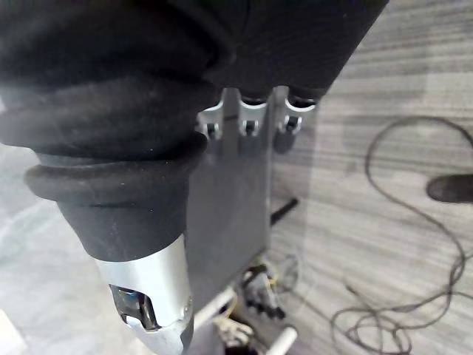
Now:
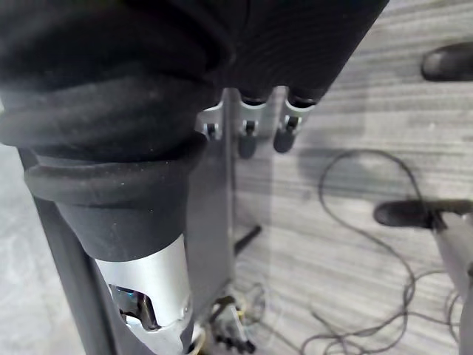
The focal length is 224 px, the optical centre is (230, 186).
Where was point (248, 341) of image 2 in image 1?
[278, 308]
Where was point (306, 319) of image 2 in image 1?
[339, 291]
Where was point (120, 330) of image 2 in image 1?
hidden
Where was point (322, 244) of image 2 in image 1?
[364, 218]
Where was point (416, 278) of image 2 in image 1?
[467, 257]
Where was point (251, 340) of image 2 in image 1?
[281, 307]
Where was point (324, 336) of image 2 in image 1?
[358, 309]
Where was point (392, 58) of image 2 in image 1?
[463, 11]
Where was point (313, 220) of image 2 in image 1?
[356, 193]
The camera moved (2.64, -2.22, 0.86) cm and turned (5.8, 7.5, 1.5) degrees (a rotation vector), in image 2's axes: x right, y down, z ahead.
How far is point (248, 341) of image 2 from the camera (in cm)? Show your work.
Same point in image 1: (278, 308)
Lens distortion: small
Corrected for the turn = (278, 308) rotated by (-5.8, -7.5, -1.5) degrees = (254, 335)
Parallax in x = 254 - 248 = 6 px, too small to triangulate
Estimated depth ≈ 101.6 cm
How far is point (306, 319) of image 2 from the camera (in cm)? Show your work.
Same point in image 1: (339, 291)
Lens distortion: small
Corrected for the turn = (339, 291) rotated by (-5.8, -7.5, -1.5) degrees = (312, 311)
Parallax in y = 311 - 319 = -8 px, too small to triangulate
Estimated depth ≈ 83.1 cm
